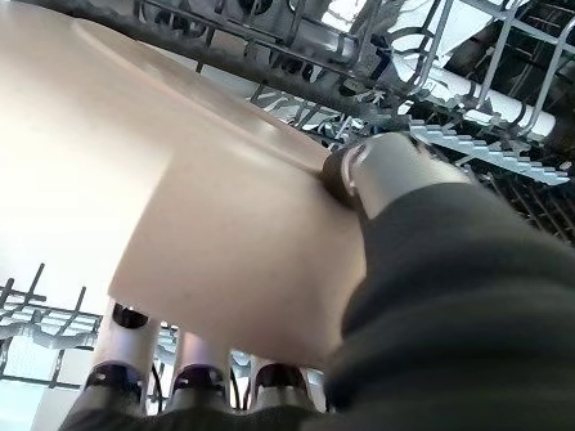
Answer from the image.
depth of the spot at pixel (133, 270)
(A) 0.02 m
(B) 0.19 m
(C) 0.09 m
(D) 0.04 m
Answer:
C
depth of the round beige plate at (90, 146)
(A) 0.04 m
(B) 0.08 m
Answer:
B
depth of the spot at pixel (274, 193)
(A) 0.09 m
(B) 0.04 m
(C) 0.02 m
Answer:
A
